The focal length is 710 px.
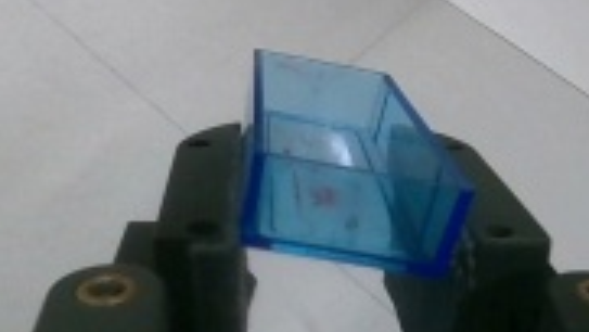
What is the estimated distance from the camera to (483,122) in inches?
8.84

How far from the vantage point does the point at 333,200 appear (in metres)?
0.089

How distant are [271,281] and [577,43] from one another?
14.0cm

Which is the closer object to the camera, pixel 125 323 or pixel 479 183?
pixel 125 323

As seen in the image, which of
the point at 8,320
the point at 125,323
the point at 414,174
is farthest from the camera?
the point at 8,320

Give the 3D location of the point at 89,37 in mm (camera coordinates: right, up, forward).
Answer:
(-62, 38, 218)

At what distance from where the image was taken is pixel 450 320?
88mm

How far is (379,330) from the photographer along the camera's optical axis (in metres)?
0.181

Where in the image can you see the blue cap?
(340,164)

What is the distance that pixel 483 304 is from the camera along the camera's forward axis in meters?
0.085

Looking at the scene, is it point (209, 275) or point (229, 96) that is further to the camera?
point (229, 96)

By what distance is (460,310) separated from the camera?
86 millimetres

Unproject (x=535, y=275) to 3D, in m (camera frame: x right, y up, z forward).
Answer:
(0.029, -0.013, 0.085)

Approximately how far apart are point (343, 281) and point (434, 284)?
0.095m

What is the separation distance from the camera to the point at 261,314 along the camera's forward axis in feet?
0.586

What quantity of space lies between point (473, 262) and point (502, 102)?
15.5 cm

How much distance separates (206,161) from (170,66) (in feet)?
0.396

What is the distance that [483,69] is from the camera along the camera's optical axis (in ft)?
0.775
